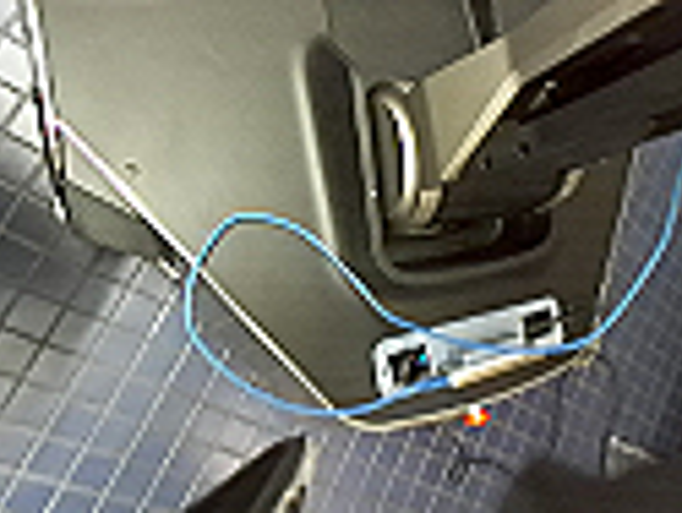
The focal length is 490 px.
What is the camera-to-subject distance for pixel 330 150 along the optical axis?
421mm

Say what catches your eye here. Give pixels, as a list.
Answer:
- blue cable (253, 221)

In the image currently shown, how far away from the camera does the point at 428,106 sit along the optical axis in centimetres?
35.7

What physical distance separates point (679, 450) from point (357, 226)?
4.032ft

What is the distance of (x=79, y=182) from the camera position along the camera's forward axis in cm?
38.4

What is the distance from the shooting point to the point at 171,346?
69.1cm

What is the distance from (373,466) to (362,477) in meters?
0.025

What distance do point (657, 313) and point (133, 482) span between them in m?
1.137

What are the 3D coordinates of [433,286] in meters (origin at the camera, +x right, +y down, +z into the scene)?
(0.088, 0.028, 0.453)

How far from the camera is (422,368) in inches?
17.32

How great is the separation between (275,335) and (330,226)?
10.3cm

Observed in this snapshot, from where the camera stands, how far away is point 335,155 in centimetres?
41.8

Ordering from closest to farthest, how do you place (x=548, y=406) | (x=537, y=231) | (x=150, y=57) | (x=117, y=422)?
(x=150, y=57) < (x=537, y=231) < (x=117, y=422) < (x=548, y=406)

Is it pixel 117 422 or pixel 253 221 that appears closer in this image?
pixel 253 221

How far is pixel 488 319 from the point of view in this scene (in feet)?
1.551

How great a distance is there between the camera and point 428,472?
84.0 centimetres

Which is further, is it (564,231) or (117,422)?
(117,422)

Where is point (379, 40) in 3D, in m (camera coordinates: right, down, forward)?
(0.040, -0.218, 0.497)
